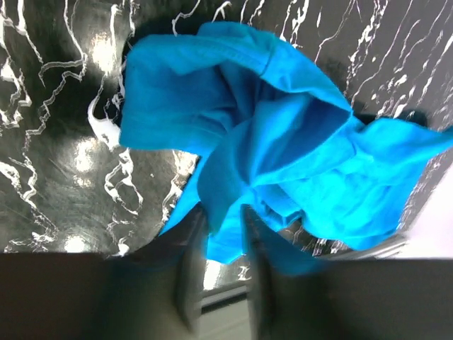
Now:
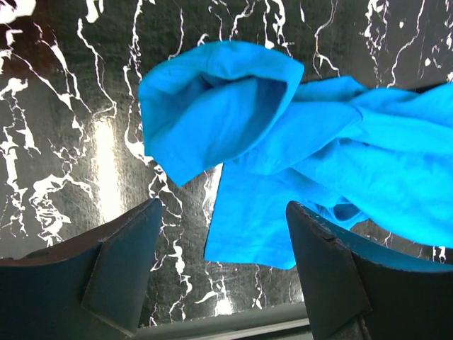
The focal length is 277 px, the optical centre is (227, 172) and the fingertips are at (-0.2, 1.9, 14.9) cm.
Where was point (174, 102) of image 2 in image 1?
[173, 81]
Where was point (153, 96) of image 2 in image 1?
[151, 66]
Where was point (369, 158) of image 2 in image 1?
[329, 179]
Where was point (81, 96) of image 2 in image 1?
[28, 28]
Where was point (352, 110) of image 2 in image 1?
[351, 147]
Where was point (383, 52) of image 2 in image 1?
[355, 80]
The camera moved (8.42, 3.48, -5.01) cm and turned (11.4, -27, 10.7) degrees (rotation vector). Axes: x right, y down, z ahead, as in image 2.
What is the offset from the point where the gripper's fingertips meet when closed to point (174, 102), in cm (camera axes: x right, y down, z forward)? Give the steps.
In image 1: (173, 81)
Lens distortion: small
Without the rotation = (173, 81) rotated by (-11.4, 27, -10.7) degrees = (295, 138)
Shift in x = 295 − 174 = 121 px
Pixels from centre = 295 − 227 = 68 px
Depth = (focal length × move right − pixels from centre × move ahead) / shift = (277 × 8.42 − 68 × (-5.01)) / 121 = (2332.34 − (-340.68)) / 121 = 2673.02 / 121 = 22.1 cm
Right of the camera = (x − centre x) × depth / focal length = (174 − 227) × 22.1 / 277 = -4.2 cm
Down from the camera = (y − centre y) × depth / focal length = (102 − 172) × 22.1 / 277 = -5.6 cm
Offset = (right, down, depth) − fingertips = (-4.2, -5.6, 22.1) − (-0.2, 1.9, 14.9) = (-4.0, -7.5, 7.2) cm
Between the fingers? no
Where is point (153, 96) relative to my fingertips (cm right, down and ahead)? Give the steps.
In image 1: (151, 66)
Lens distortion: small
Without the rotation = (151, 66) rotated by (-11.4, 27, -10.7) degrees = (272, 131)
Shift in x = 272 − 153 = 119 px
Pixels from centre = 272 − 227 = 45 px
Depth = (focal length × move right − pixels from centre × move ahead) / shift = (277 × 8.42 − 45 × (-5.01)) / 119 = (2332.34 − (-225.45)) / 119 = 2557.79 / 119 = 21.5 cm
Right of the camera = (x − centre x) × depth / focal length = (153 − 227) × 21.5 / 277 = -5.7 cm
Down from the camera = (y − centre y) × depth / focal length = (96 − 172) × 21.5 / 277 = -5.9 cm
Offset = (right, down, depth) − fingertips = (-5.7, -5.9, 21.5) − (-0.2, 1.9, 14.9) = (-5.5, -7.8, 6.6) cm
Between the fingers? no
